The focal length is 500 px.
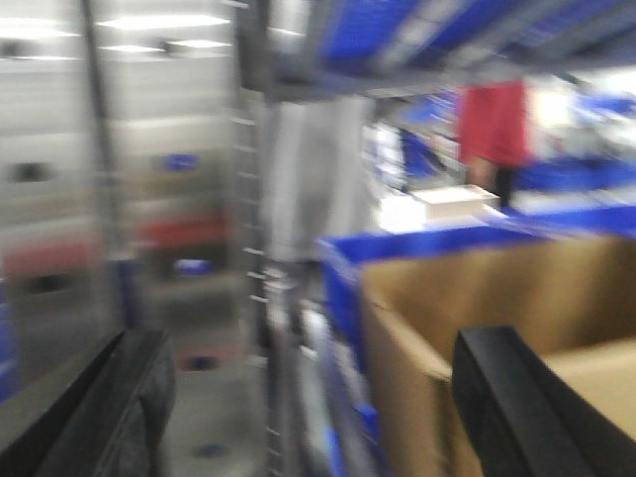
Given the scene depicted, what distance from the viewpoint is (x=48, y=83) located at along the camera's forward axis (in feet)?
0.685

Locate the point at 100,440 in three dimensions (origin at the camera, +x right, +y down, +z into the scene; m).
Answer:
(-0.036, 0.033, 0.084)

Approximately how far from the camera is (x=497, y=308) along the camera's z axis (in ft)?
2.017

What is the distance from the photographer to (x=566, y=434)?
0.082 meters

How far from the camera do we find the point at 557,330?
2.037ft

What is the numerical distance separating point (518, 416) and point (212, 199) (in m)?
0.178

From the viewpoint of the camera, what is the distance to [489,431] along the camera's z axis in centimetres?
9.6

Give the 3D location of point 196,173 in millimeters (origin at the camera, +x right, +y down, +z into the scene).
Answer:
(-57, -31, 232)

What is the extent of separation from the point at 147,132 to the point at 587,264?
544mm

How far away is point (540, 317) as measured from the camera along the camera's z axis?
624 mm

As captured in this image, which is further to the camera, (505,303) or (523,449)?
(505,303)

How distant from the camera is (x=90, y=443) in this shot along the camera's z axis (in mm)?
83

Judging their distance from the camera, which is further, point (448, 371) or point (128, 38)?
point (448, 371)

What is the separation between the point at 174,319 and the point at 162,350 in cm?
14.5

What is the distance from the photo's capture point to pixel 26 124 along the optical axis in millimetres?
211

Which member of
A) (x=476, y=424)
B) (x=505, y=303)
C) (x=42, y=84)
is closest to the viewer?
(x=476, y=424)

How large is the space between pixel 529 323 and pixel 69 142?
0.566 meters

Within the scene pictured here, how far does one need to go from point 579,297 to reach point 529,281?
61 millimetres

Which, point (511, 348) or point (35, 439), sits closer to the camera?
point (35, 439)

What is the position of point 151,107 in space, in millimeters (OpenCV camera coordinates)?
(-75, -59, 222)

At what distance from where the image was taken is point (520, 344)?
107 millimetres

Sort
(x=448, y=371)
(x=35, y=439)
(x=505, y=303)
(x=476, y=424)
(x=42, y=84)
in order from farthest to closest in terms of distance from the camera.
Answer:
1. (x=505, y=303)
2. (x=448, y=371)
3. (x=42, y=84)
4. (x=476, y=424)
5. (x=35, y=439)

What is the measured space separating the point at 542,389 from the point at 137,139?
0.192 m
